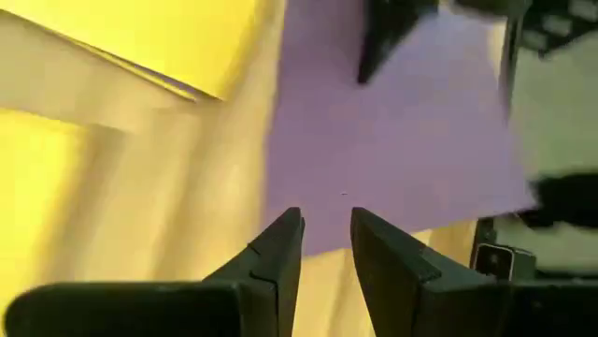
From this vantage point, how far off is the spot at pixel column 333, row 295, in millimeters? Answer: Roughly 306 mm.
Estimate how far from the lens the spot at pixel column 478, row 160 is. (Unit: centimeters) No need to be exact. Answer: Somewhere near 35 cm.
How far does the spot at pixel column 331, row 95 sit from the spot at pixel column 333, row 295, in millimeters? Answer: Best guess: 210 mm.
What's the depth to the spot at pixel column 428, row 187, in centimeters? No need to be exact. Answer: That's 33 cm.
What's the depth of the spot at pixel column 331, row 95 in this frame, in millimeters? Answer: 332 mm, roughly.
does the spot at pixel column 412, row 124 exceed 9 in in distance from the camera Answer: Yes.
